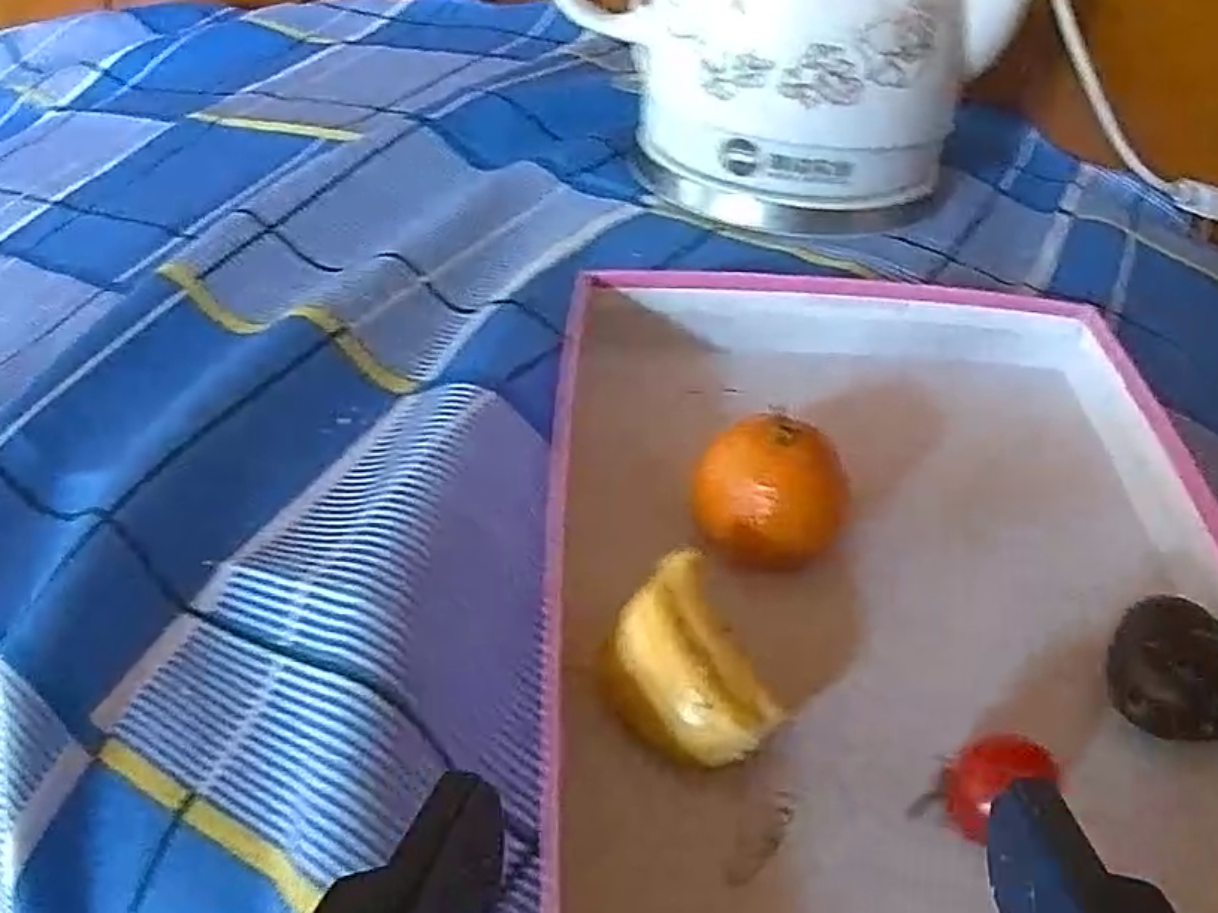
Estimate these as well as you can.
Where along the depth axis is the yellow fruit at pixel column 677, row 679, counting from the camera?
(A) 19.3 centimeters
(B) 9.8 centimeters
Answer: (A) 19.3 centimeters
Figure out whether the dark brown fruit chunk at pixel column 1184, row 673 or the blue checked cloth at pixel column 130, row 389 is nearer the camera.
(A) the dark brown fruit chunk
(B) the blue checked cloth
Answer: (A) the dark brown fruit chunk
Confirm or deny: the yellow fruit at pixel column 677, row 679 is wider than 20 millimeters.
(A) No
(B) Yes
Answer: (B) Yes
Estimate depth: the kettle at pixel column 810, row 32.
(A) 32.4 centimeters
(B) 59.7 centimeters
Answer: (A) 32.4 centimeters
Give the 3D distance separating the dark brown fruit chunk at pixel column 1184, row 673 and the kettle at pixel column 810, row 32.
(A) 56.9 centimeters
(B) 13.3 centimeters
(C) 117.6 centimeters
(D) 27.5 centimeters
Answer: (D) 27.5 centimeters
